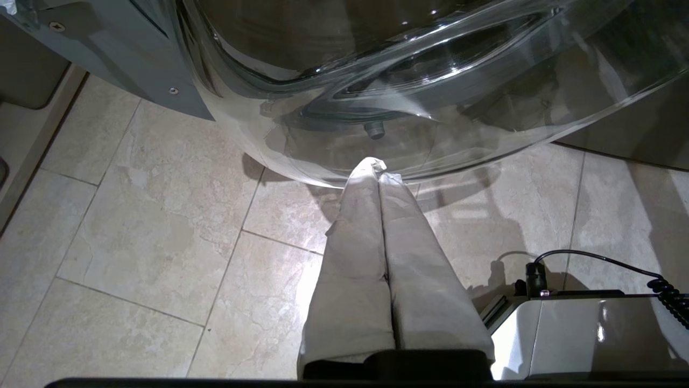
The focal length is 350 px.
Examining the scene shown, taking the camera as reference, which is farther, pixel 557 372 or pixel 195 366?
pixel 195 366

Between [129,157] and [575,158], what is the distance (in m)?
1.000

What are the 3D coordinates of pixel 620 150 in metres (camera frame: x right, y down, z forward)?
(0.590, -0.104, 0.732)

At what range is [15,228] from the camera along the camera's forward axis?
0.755m

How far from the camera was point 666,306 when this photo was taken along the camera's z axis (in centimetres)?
46.1

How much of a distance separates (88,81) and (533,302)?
1036mm

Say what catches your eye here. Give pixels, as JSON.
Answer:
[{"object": "black cable", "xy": [603, 259]}]

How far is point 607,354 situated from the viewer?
17.94 inches

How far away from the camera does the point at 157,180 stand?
30.43 inches

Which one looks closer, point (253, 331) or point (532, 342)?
point (532, 342)

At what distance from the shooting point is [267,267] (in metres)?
0.724

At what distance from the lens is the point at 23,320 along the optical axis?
71.2cm

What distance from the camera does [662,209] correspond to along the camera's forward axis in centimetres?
72.9

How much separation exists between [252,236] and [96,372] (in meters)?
0.408

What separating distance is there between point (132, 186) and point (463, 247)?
734mm

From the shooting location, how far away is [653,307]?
1.524ft

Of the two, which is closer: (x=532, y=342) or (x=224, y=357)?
(x=532, y=342)

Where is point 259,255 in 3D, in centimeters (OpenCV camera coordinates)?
(-17.6, 11.8, 72.9)
